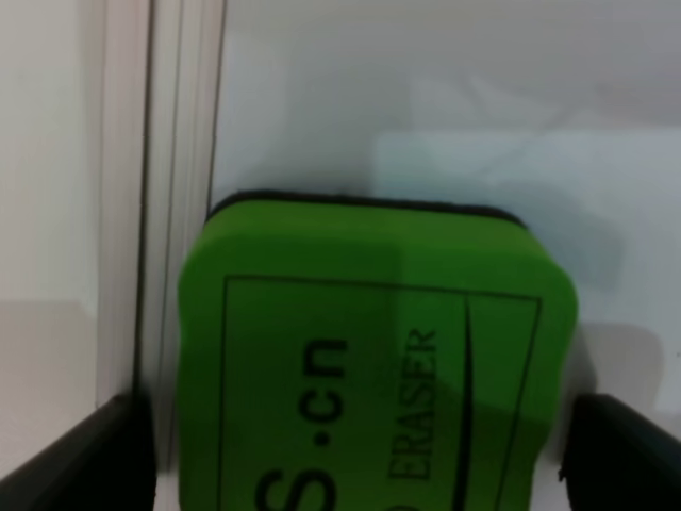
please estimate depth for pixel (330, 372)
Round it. The camera is 10 centimeters from pixel (330, 372).
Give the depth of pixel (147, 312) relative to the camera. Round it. Somewhere near 12 centimeters.
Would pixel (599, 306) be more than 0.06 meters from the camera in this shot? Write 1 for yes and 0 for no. 1
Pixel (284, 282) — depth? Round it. Roughly 9 centimeters from the viewpoint.
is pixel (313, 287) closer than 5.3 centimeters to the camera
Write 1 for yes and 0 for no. 0
